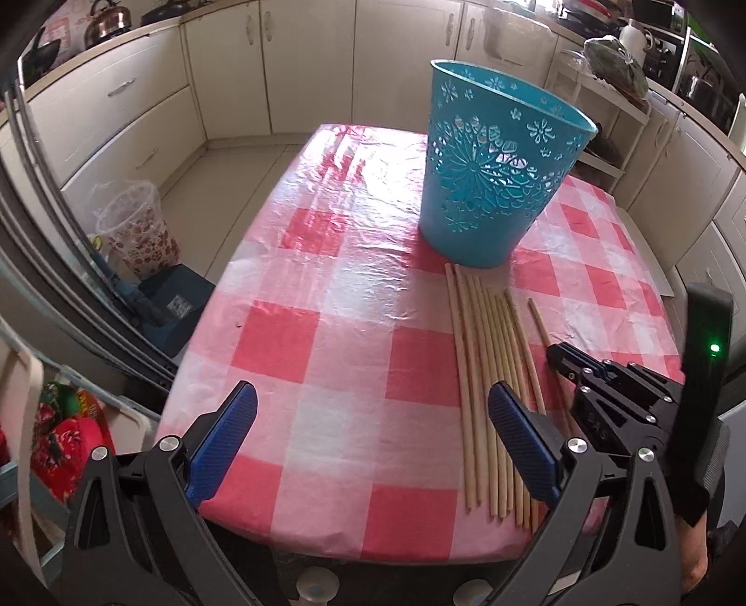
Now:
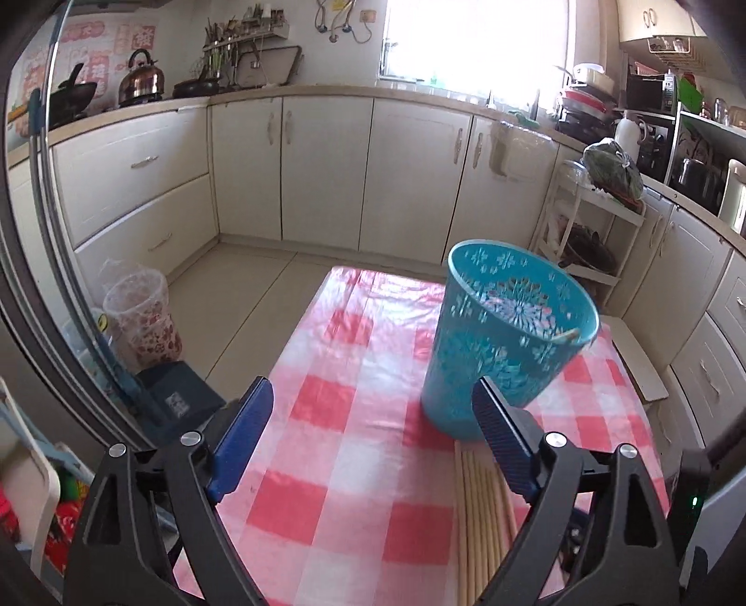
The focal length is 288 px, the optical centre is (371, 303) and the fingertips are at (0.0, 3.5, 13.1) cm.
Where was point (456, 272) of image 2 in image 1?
[440, 68]
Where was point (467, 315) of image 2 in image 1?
[453, 98]
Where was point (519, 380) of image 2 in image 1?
[519, 163]
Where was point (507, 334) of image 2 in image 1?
[498, 105]
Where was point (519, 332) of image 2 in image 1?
[510, 103]
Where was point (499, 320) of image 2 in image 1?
[486, 92]
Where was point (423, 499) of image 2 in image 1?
[429, 323]
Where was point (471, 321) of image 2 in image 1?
[458, 103]
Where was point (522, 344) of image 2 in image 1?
[514, 116]
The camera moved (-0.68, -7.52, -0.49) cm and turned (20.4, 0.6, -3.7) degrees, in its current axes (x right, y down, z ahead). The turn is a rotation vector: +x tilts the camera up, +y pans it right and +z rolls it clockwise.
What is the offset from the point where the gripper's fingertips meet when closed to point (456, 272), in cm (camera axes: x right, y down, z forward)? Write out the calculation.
Match in image 1: (440, 68)
Lens distortion: too large to triangulate
Depth: about 19.2 cm
Right of the camera: about 5.9 cm
Down from the camera: about -2.1 cm
From the fingertips = (right, down, depth) - fingertips = (5.9, -2.1, 19.2) - (0.0, 3.5, 13.1) = (5.9, -5.6, 6.1) cm
Would the fingertips close on that exact spot? no
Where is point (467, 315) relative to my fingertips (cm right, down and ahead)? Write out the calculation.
Match in image 1: (453, 98)
Lens distortion: too large to triangulate
Depth: about 18.3 cm
Right of the camera: about 6.4 cm
Down from the camera: about 0.8 cm
From the fingertips = (right, down, depth) - fingertips = (6.4, 0.8, 18.3) - (0.0, 3.5, 13.1) = (6.4, -2.7, 5.2) cm
Would the fingertips close on that exact spot? no
